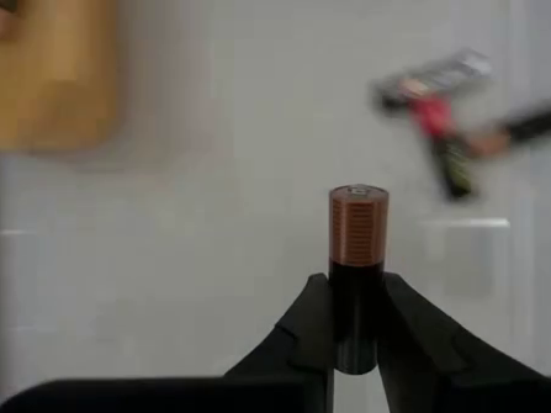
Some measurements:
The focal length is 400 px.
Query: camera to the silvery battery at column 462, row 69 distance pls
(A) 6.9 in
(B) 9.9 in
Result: A
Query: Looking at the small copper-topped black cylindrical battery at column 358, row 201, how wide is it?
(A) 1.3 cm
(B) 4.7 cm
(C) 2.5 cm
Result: A
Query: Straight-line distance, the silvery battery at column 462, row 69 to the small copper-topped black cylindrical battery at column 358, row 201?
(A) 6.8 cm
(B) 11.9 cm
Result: B
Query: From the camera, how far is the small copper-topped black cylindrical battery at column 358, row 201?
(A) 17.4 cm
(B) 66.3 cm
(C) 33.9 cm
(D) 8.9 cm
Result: D
